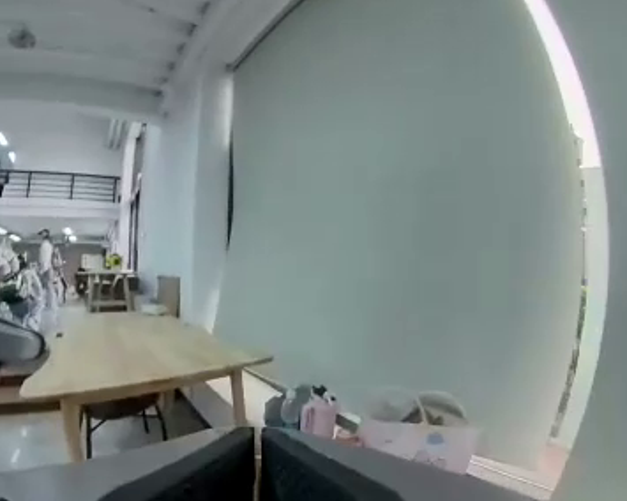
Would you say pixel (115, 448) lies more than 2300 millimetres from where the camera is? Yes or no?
no
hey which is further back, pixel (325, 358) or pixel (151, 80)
pixel (151, 80)
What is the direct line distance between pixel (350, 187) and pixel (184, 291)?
1298 millimetres
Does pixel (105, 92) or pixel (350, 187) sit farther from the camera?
pixel (105, 92)
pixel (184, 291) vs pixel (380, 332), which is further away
pixel (184, 291)
